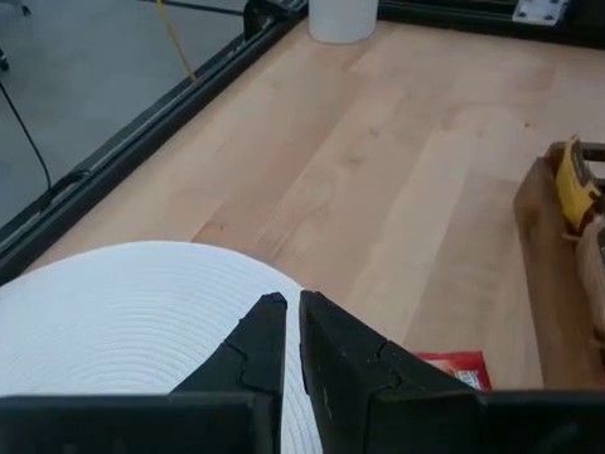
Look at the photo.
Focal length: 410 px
Q: From the camera's view, which side of the white disc near (107, 323), left or right, is farther from the gripper?
A: Left.
Q: A crop window is centered on the red sachet near (463, 365). To re-center it on the white disc near (107, 323), which way should it slide, left or right?
A: Left.
